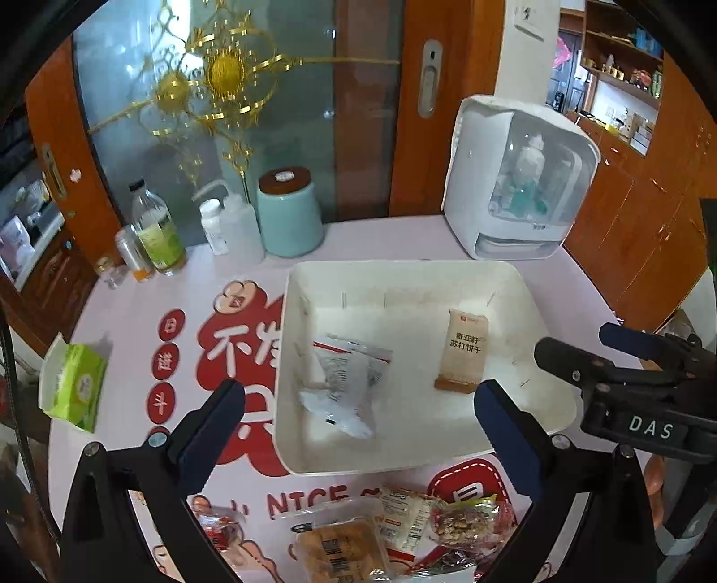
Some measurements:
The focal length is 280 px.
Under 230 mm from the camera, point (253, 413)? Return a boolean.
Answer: false
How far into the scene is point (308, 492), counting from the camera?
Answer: 243 mm
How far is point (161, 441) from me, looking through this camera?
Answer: 60 mm
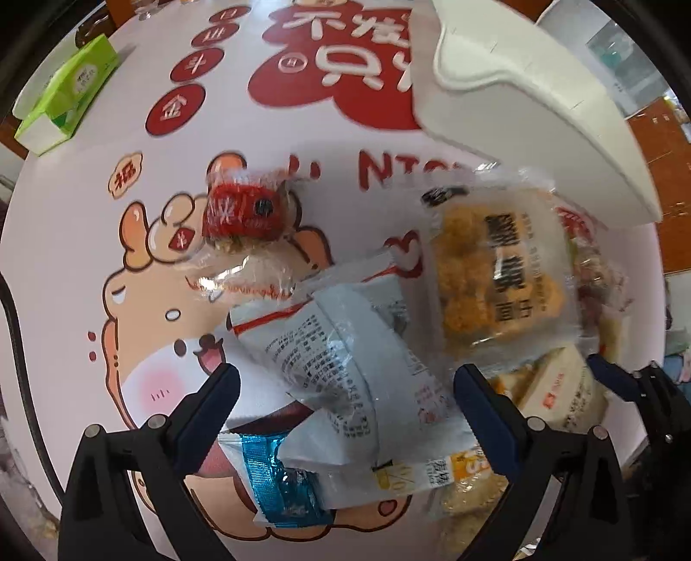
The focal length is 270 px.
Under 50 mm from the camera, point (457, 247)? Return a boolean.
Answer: false
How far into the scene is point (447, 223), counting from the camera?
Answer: 119 mm
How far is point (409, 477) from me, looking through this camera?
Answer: 113 mm
